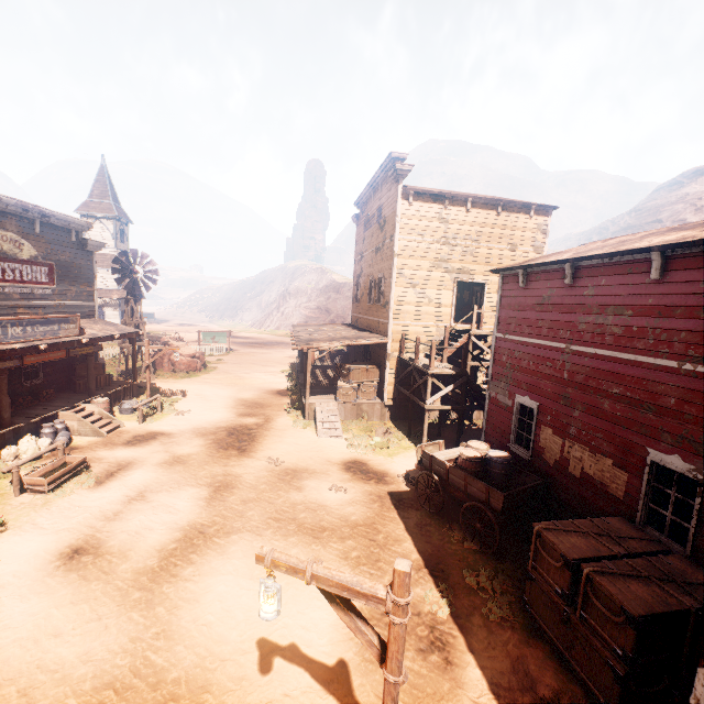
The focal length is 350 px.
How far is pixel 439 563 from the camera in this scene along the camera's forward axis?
8070 millimetres

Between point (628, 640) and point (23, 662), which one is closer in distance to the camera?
point (628, 640)

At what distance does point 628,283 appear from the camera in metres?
7.26

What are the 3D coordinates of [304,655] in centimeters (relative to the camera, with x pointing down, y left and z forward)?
(500, 79, 580)

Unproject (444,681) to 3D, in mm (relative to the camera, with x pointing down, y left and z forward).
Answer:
(5159, -1455, 5512)

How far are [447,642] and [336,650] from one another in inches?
77.0

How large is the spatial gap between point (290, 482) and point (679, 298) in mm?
10595

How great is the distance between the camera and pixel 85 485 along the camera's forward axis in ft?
33.8

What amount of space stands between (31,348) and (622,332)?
17.5 metres

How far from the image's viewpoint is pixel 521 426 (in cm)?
1084

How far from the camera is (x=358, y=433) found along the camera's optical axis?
51.8ft

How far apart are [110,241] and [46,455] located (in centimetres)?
3310

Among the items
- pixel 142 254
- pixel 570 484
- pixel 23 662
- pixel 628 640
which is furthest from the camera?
pixel 142 254

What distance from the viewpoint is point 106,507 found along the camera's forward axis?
9438mm

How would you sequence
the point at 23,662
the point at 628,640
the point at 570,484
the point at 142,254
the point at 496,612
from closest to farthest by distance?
the point at 628,640, the point at 23,662, the point at 496,612, the point at 570,484, the point at 142,254

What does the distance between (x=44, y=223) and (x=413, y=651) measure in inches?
772

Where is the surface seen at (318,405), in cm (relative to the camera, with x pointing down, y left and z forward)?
(255, 160, 1680)

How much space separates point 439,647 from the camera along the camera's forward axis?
6078 millimetres

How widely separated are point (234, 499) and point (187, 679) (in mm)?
4924

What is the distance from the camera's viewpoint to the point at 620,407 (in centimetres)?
734

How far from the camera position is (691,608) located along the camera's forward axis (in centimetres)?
496

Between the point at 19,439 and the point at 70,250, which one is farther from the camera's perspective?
the point at 70,250

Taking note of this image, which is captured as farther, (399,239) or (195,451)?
(399,239)
